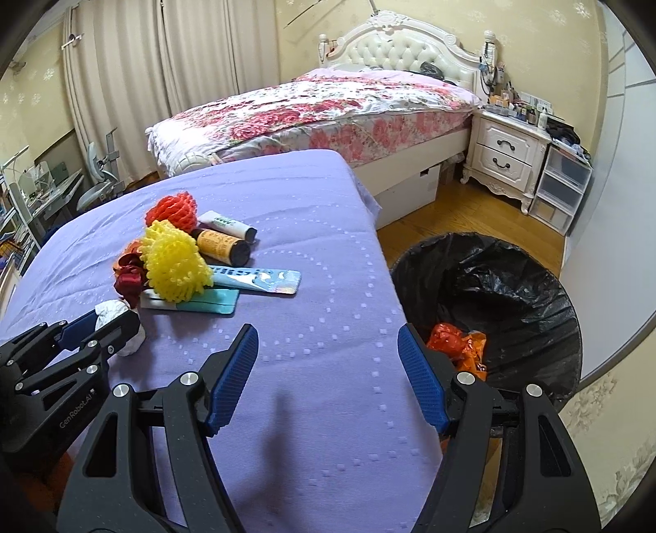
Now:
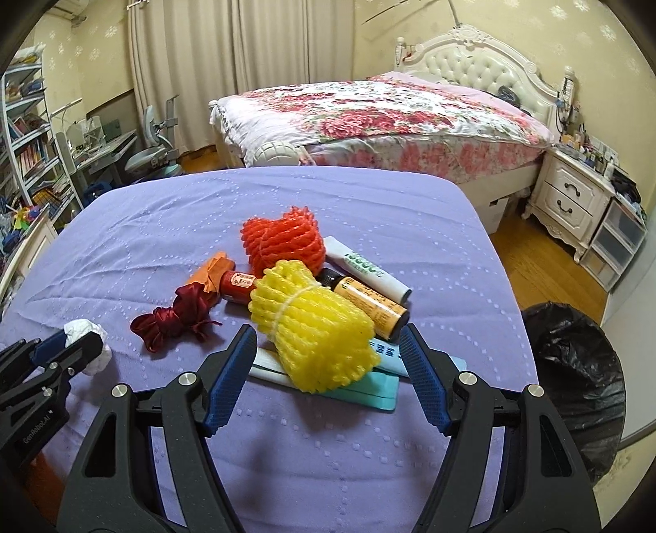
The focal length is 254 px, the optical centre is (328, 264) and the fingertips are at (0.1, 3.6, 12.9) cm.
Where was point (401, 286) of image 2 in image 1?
[246, 227]
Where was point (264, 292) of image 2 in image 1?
[144, 242]
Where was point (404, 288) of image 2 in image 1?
[246, 228]
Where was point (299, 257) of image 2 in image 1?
[169, 219]
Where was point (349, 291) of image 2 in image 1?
[205, 237]
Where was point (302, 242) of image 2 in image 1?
[172, 212]
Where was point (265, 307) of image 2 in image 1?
[144, 252]
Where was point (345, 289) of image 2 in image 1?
[202, 237]
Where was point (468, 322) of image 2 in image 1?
[307, 244]
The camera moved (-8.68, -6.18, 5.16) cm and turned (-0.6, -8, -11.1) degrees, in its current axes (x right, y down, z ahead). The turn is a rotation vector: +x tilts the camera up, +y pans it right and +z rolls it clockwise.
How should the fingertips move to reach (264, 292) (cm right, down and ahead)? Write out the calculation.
Same point in image 1: (144, 242)
Lens distortion: too large to triangulate
Depth by eye ≈ 13.7 cm
Right of the camera = (x - centre x) * depth / focal length = (264 - 328) * 13.7 / 254 = -3.5 cm
Down from the camera = (y - centre y) * depth / focal length = (292 - 264) * 13.7 / 254 = 1.5 cm
Offset = (right, down, depth) - fingertips = (-3.5, 1.5, 13.7) - (0.1, 3.6, 12.9) = (-3.6, -2.1, 0.8) cm
Between the fingers? no
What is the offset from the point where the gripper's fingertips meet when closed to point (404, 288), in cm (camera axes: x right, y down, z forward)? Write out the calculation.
Same point in image 1: (246, 228)
Lens distortion: small
Corrected for the turn = (246, 228) rotated by (0.6, 8, 11.1) degrees = (292, 215)
Disparity in x = 292 - 404 = -112 px
Pixels from centre = 292 - 328 = -36 px
Depth = (focal length * move right - pixels from centre * move ahead) / disparity = (254 * (-8.68) - (-36) * 5.16) / (-112) = (-2204.72 - (-185.76)) / (-112) = -2018.96 / (-112) = 18.0 cm
Right of the camera ≈ 5.5 cm
Down from the camera ≈ 1.8 cm
Offset = (right, down, depth) - fingertips = (5.5, 1.8, 18.0) - (0.1, 3.6, 12.9) = (5.4, -1.8, 5.1) cm
Between the fingers? no
